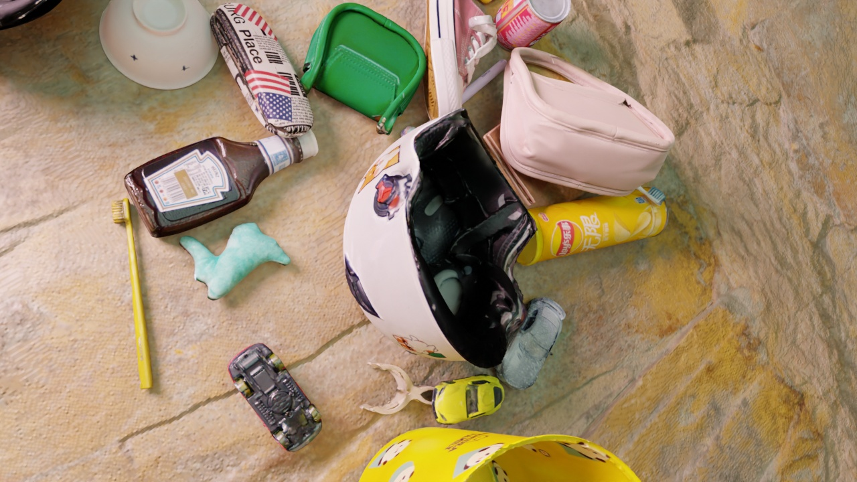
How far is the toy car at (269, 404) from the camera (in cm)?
63.0
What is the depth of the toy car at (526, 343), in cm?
75.6
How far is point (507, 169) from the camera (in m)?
0.75
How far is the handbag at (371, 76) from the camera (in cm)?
70.6
